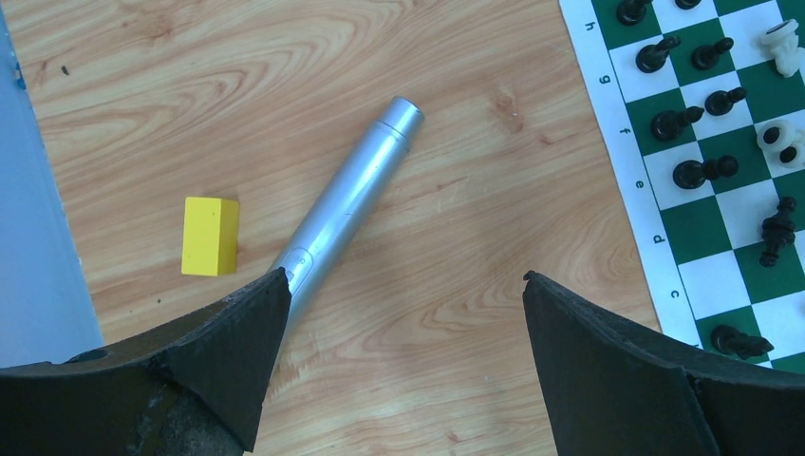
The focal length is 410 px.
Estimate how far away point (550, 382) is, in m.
0.12
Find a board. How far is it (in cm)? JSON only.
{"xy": [714, 289], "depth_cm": 26.2}
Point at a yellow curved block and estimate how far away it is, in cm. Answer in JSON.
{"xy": [211, 213], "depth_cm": 26.0}
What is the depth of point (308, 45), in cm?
28.5
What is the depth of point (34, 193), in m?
0.29
